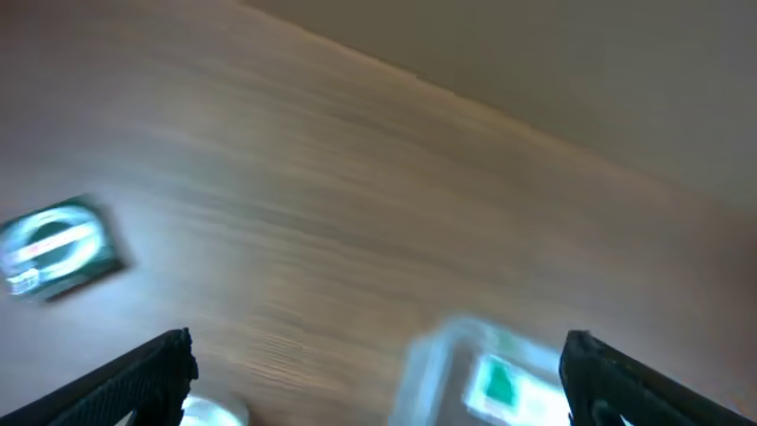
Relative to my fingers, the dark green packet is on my left.
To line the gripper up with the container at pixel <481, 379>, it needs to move 0.094 m right.
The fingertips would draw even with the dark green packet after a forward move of 0.183 m.
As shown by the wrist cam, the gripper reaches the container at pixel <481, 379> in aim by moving down.
